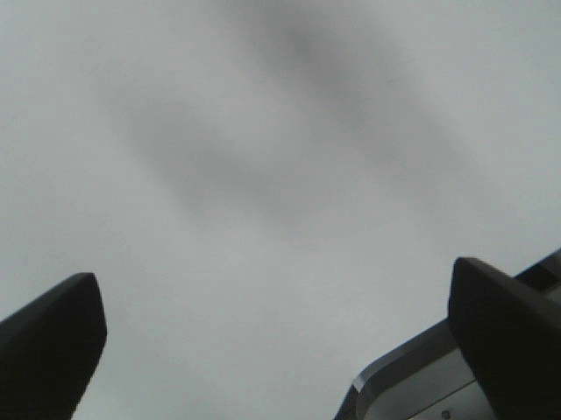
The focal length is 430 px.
From the surface at 328,122, how far is the surface at 215,304 in centimetres? A rough figure will do. Digits only. 14
dist the surface at 408,210 to the surface at 489,226 in centimetres? A rough figure will do. Digits only. 5
Give the depth of the surface at 328,122 relative to the camera. (in centimetres) A rough figure will do. Digits only. 26
What's the straight distance from the surface at 504,260 over to the surface at 165,85 in centimetres? A rough figure will do. Digits only. 23
What's the distance from my viewpoint to the surface at 489,226 in centimetres? A rough figure will do. Digits only. 27
Work out how far the surface at 215,304 is from the camera's viewpoint. (in centimetres) A rough figure will do. Digits only. 28
